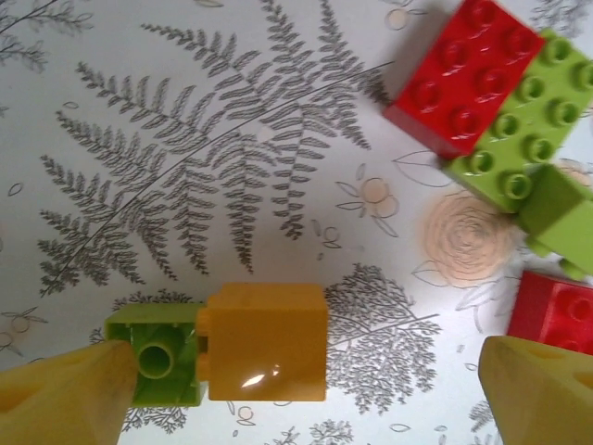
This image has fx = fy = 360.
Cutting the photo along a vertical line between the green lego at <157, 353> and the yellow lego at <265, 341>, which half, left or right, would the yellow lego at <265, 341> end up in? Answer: right
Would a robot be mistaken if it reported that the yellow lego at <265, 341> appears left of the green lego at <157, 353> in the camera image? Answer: yes
